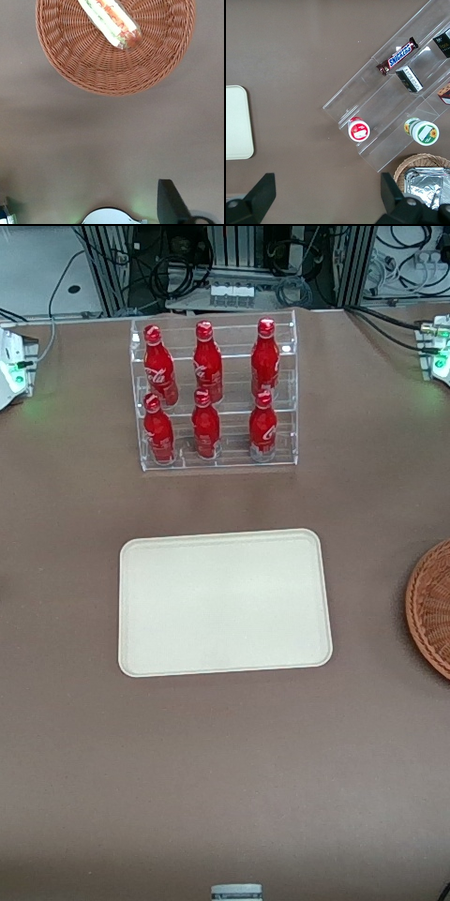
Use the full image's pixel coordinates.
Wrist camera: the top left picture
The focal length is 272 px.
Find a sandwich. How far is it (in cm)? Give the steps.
Location: (108, 13)
Edges: (94, 25), (119, 4)
Span in pixels = sqrt((119 - 94)^2 + (25 - 4)^2) = 33 px
Actual span: about 5.4 cm
Distance from the camera = focal length * actual span / span in pixels = 272 * 5.4 / 33 = 44.5 cm
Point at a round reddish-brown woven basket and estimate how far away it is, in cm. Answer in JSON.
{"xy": [64, 58], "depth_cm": 54.9}
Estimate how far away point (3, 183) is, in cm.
70.8
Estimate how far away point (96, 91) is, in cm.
54.8
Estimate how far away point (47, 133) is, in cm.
65.0
